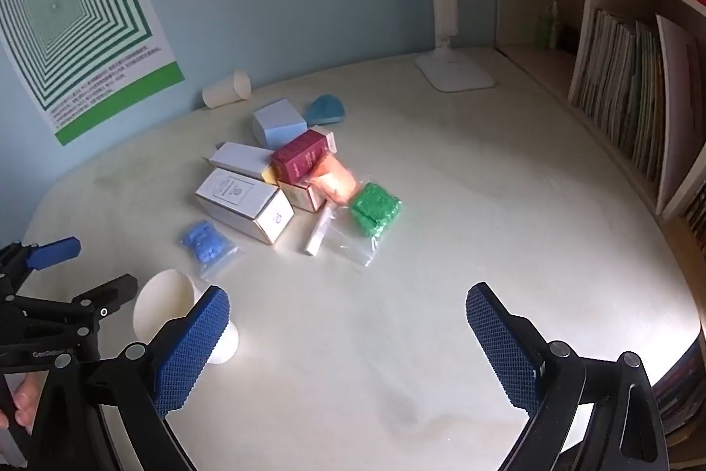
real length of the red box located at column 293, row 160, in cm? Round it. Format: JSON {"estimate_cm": 7}
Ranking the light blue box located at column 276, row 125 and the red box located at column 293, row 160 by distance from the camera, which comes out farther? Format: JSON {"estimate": "light blue box"}
